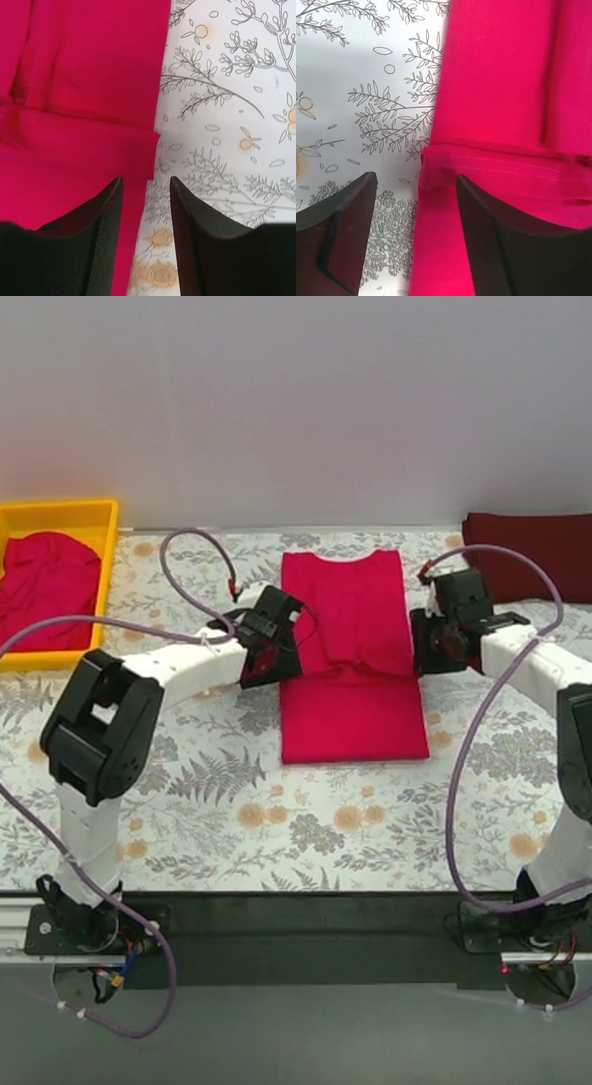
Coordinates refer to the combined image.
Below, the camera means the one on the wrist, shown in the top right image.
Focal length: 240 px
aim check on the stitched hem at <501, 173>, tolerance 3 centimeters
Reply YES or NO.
NO
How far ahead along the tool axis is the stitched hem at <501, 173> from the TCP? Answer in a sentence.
Depth-wise, along the approach, the stitched hem at <501, 173> lies in front of the fingers by 0.8 centimeters.
